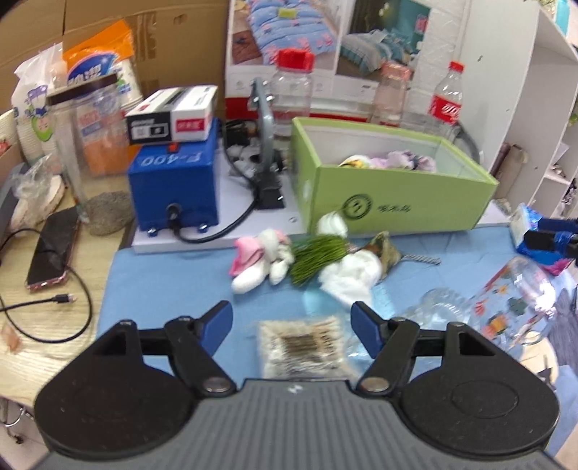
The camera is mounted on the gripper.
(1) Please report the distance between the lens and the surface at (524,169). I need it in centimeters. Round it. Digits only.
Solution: 60
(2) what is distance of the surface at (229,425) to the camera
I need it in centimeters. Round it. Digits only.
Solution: 4
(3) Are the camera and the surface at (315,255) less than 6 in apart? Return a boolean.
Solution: False
